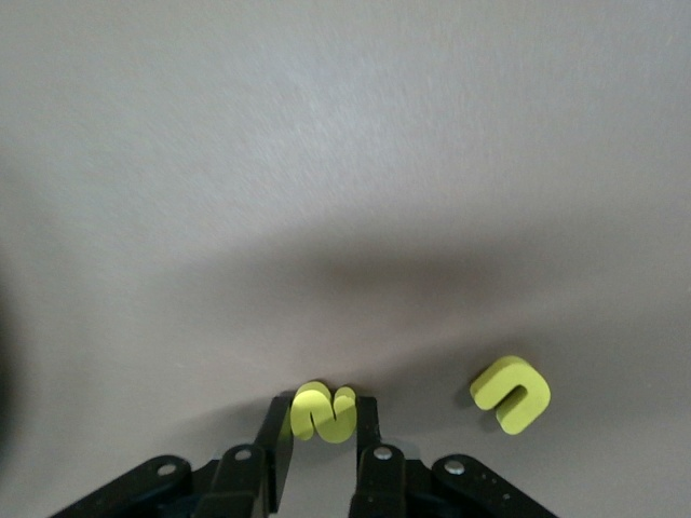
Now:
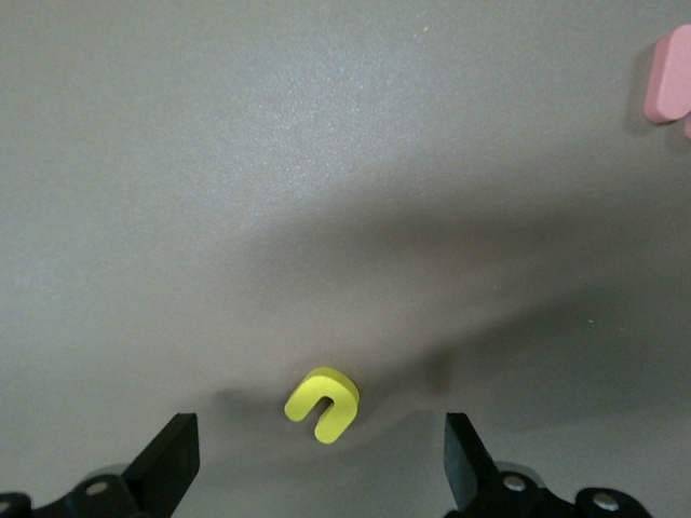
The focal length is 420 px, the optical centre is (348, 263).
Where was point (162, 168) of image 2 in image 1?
[384, 138]
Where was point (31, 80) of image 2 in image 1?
[259, 30]
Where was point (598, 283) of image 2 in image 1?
out of view
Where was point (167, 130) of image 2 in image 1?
[398, 100]
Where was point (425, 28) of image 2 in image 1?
[673, 39]
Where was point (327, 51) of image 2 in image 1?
[575, 48]
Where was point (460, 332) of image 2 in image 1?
[652, 332]
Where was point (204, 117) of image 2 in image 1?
[440, 93]
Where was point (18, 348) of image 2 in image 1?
[173, 315]
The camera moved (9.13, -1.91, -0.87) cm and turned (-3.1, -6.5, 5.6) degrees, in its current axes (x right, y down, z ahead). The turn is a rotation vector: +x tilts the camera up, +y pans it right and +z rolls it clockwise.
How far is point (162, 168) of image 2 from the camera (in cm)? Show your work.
Match in image 1: (384, 138)
Lens distortion: small
Corrected for the turn = (384, 138) rotated by (3.1, 6.5, -5.6) degrees = (420, 105)
Shift in x = 420 - 162 = 258 px
Pixels from centre = 420 - 348 = 72 px
Depth = (focal length * move right - pixels from centre * move ahead) / shift = (420 * 9.13 - 72 * (-0.87)) / 258 = (3834.6 - (-62.64)) / 258 = 3897.24 / 258 = 15.1 cm
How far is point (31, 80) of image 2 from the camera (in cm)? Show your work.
Match in image 1: (259, 30)
Lens distortion: small
Corrected for the turn = (259, 30) rotated by (3.1, 6.5, -5.6) degrees = (282, 12)
Shift in x = 282 - 31 = 251 px
Pixels from centre = 282 - 348 = -66 px
Depth = (focal length * move right - pixels from centre * move ahead) / shift = (420 * 9.13 - (-66) * (-0.87)) / 251 = (3834.6 - 57.42) / 251 = 3777.18 / 251 = 15.0 cm
